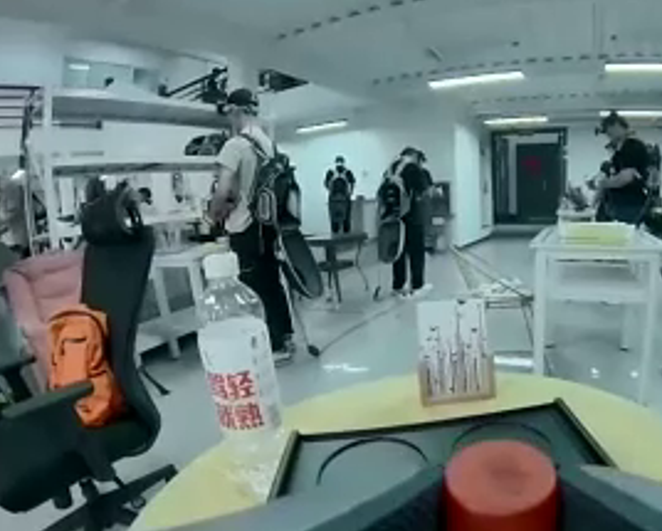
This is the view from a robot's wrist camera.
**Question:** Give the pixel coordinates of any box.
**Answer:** (426, 443)

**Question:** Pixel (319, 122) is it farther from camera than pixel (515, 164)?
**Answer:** yes

